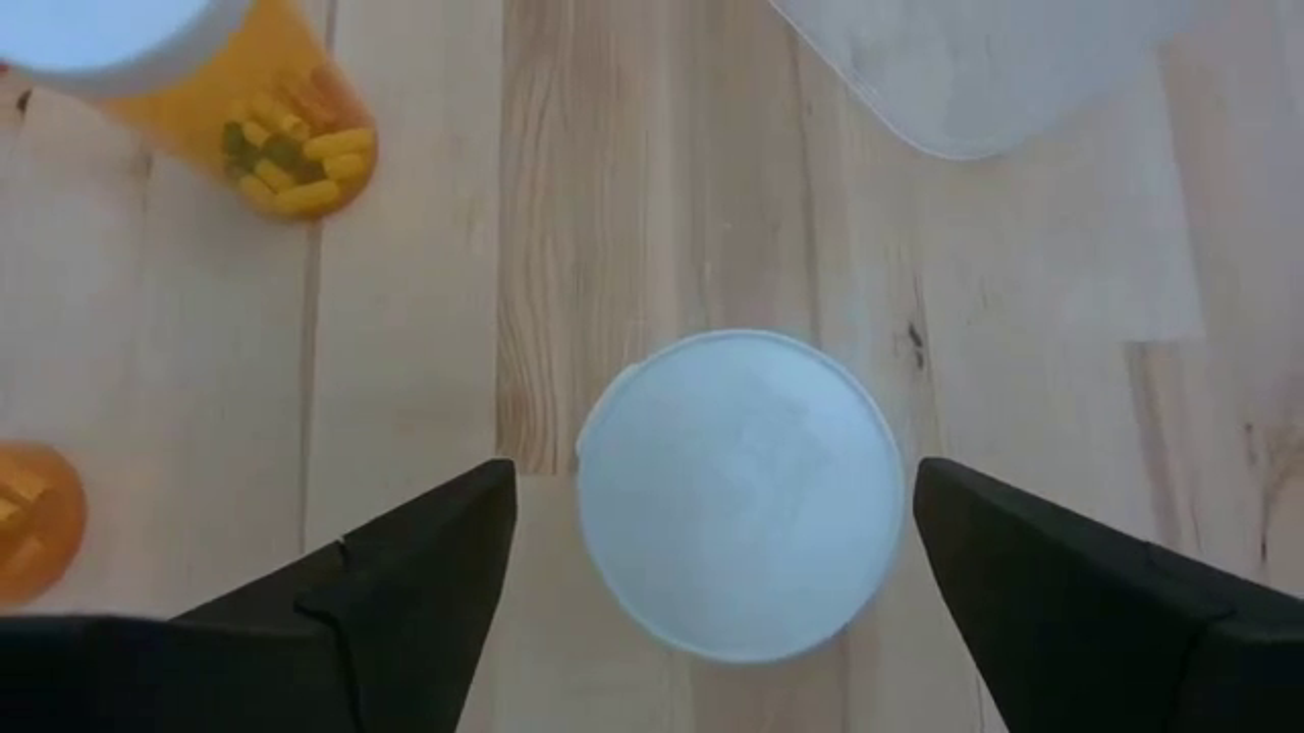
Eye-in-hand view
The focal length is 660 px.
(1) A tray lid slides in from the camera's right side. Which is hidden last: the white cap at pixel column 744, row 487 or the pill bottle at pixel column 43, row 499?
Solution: the pill bottle
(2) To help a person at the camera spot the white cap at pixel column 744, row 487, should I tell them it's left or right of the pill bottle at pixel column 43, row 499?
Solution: right
